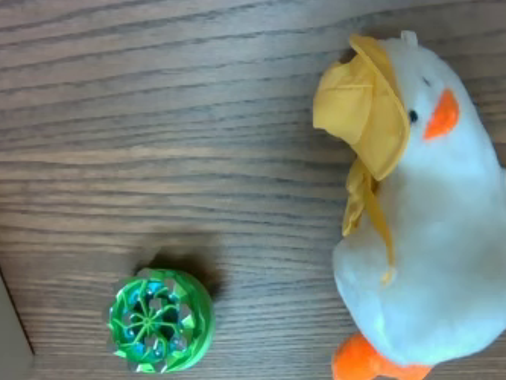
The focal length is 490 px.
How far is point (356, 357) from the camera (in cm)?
21.9
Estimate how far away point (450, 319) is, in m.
0.18
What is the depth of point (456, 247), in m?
0.18
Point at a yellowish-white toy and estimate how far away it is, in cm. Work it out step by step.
Position in the image: (426, 272)
Opposite edges: (407, 33), (433, 365)
Span in pixels = √((433 - 407)² + (365 - 33)²) = 333 px
Real span ≈ 12.3 cm
Distance from the camera = focal length · real span / span in pixels = 490 · 12.3 / 333 = 18.1 cm
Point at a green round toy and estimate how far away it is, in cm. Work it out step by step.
Position in the image: (163, 315)
Opposite edges: (108, 321), (213, 321)
Span in pixels = 213 - 108 = 105 px
Real span ≈ 5.2 cm
Distance from the camera = focal length · real span / span in pixels = 490 · 5.2 / 105 = 24.3 cm
